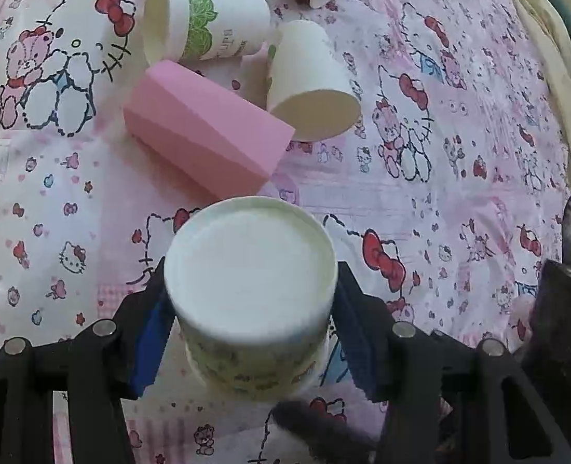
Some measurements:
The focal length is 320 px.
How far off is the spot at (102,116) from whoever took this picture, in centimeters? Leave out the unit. 18
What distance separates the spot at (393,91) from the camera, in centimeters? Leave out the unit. 32
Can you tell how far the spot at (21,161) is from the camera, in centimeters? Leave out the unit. 15
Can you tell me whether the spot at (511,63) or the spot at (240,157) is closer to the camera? spot at (240,157)
